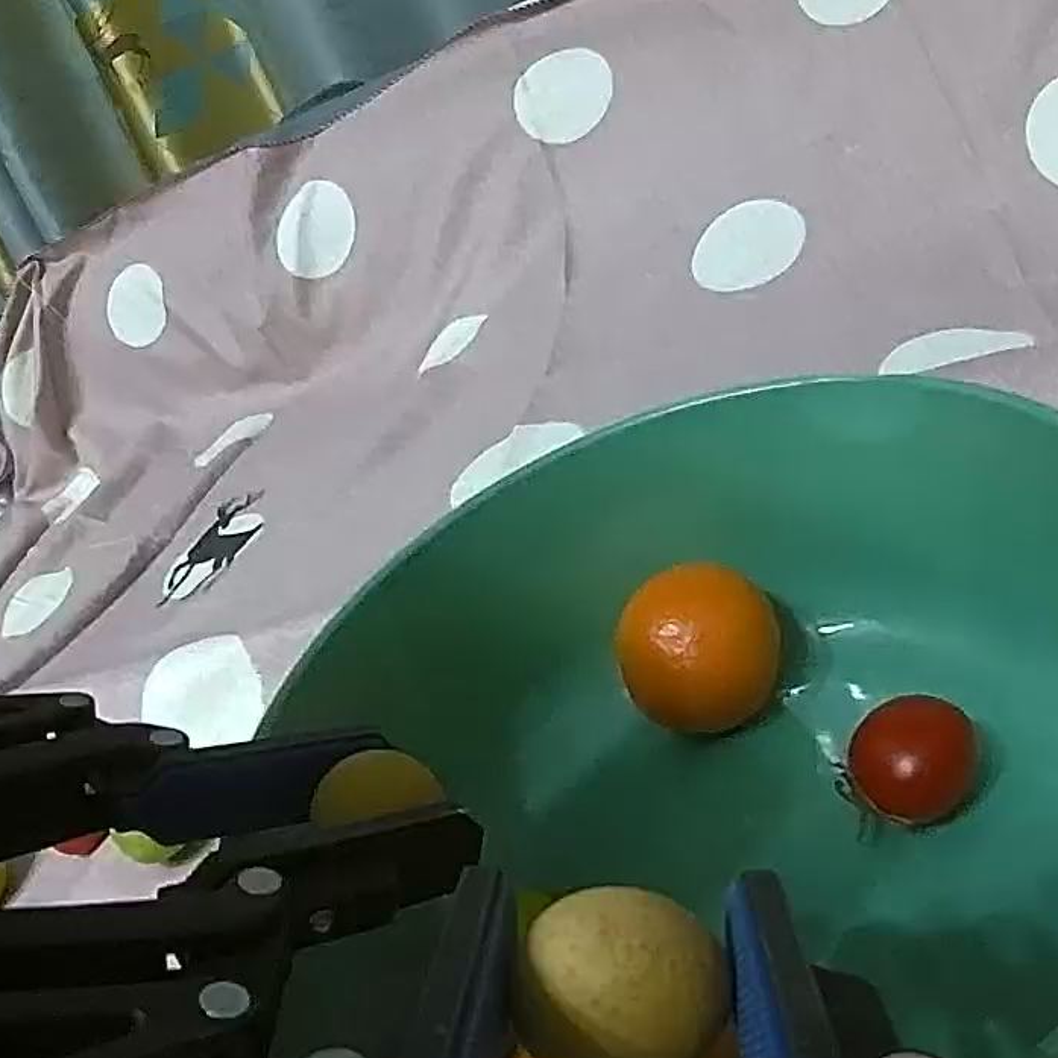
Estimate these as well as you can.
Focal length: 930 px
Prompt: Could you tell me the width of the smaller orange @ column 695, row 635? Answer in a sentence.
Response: The estimated width of the smaller orange @ column 695, row 635 is 4.4 cm.

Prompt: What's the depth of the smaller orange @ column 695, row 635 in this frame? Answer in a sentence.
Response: The estimated depth of the smaller orange @ column 695, row 635 from the camera is 23.8 cm.

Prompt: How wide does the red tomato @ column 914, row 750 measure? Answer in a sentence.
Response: Edge to edge, the red tomato @ column 914, row 750 spans 3.0 cm.

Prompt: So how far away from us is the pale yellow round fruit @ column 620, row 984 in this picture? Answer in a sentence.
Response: Measured from the camera, the pale yellow round fruit @ column 620, row 984 is 10.2 cm away.

